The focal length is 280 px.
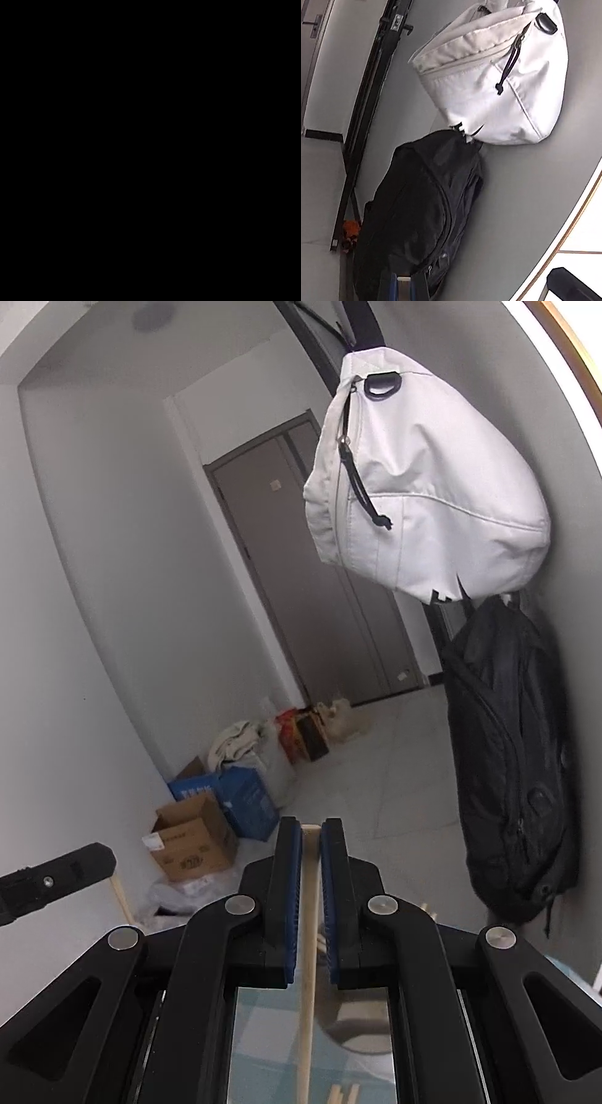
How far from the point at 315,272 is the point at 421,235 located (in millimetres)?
761

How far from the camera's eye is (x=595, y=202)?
39.6 centimetres

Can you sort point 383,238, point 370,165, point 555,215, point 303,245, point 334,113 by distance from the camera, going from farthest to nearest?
point 334,113 → point 370,165 → point 303,245 → point 383,238 → point 555,215

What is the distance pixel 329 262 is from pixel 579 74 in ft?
3.72

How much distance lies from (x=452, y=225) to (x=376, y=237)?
0.21 meters

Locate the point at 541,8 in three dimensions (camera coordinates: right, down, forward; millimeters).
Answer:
(135, -209, 346)

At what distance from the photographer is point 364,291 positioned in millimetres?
573

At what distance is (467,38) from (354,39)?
215.7cm

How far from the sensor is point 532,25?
34.2 cm

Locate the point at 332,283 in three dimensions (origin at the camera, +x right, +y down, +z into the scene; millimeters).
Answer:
(-469, 523, 929)

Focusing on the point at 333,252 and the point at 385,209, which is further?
the point at 333,252

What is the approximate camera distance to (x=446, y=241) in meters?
0.49

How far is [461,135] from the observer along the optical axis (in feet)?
1.91

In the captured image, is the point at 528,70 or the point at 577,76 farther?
the point at 577,76

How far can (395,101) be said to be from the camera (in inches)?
46.94

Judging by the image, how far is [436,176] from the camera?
0.49 m

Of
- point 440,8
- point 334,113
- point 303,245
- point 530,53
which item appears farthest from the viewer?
point 334,113

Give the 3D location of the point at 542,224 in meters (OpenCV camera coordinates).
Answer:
(0.148, 0.109, 0.411)

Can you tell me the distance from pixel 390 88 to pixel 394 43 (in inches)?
17.13

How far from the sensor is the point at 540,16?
0.35m

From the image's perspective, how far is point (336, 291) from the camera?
2.955 ft

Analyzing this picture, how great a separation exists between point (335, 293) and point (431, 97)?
0.88 m

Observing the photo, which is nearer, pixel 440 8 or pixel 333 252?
pixel 440 8
